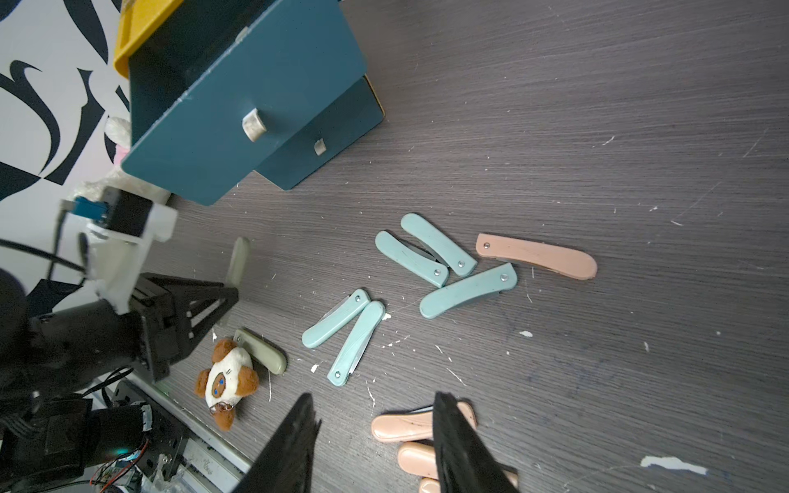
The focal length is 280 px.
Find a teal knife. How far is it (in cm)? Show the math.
Location: (351, 305)
Edges: (304, 344), (366, 293)
Size in pixels = sqrt((366 - 304)**2 + (344 - 293)**2) = 80 px
True size ~ 9.8 cm
Depth = focal length * true size / size in pixels = 280 * 9.8 / 80 = 34.3 cm
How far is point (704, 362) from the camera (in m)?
0.195
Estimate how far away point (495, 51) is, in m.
0.347
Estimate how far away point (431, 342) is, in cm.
28.1
